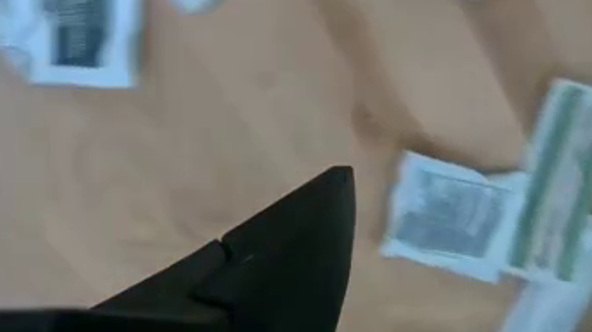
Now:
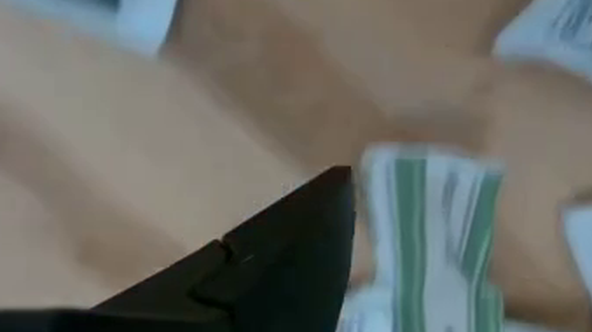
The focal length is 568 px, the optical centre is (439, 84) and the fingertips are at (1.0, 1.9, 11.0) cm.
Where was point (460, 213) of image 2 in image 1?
out of view
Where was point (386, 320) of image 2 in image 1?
[521, 197]
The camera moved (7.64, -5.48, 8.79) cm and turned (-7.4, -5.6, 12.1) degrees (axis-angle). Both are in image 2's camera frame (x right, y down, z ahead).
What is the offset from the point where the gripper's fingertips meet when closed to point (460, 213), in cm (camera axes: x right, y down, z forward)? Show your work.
Match in image 1: out of view, so can't triangulate
Depth ≈ 13.1 cm
Right of the camera = (x - centre x) × depth / focal length = (460 - 439) × 13.1 / 568 = 0.5 cm
Down from the camera = (y - centre y) × depth / focal length = (213 - 84) × 13.1 / 568 = 3.0 cm
From the fingertips = (right, down, depth) - fingertips = (0.5, 3.0, 13.1) - (1.0, 1.9, 11.0) = (-0.5, 1.1, 2.1) cm
Would the fingertips close on that exact spot? no
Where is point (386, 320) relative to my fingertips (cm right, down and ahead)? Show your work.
Match in image 1: (521, 197)
Lens distortion: small
Corrected for the turn = (521, 197) rotated by (7.4, 5.6, -12.1) degrees = (591, 99)
Parallax in y = 99 - 320 = -221 px
Pixels from centre = 99 - 84 = 15 px
Depth = (focal length × move down - pixels from centre × move ahead) / parallax = (568 × (-5.48) - 15 × 8.79) / (-221) = (-3112.64 - 131.85) / (-221) = -3244.49 / (-221) = 14.7 cm
Right of the camera = (x - centre x) × depth / focal length = (386 - 439) × 14.7 / 568 = -1.4 cm
Down from the camera = (y - centre y) × depth / focal length = (320 - 84) × 14.7 / 568 = 6.1 cm
From the fingertips = (right, down, depth) - fingertips = (-1.4, 6.1, 14.7) - (1.0, 1.9, 11.0) = (-2.4, 4.2, 3.7) cm
Would the fingertips close on that exact spot? no
